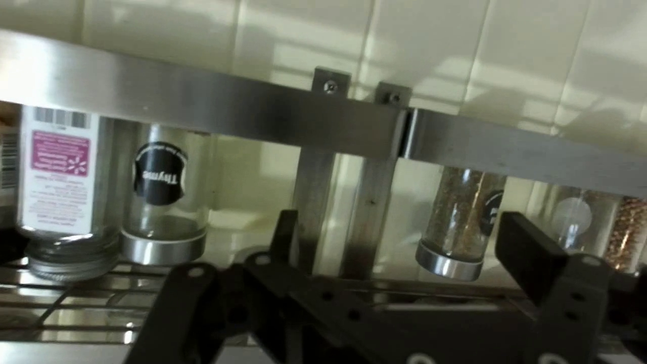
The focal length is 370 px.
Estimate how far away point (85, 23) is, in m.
0.211
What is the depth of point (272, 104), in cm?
15.7
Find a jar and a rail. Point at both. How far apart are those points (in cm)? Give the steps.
Jar: pixel (460, 217), depth ≈ 23.7 cm
Rail: pixel (536, 153), depth ≈ 19.4 cm
Offset across the image ≈ 4.4 cm
Depth offset = 23.7 − 19.4 = 4.3 cm
Straight-line distance = √(offset across the image² + depth offset²) = √(4.4² + 4.3²) = 6.2 cm
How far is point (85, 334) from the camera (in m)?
0.168
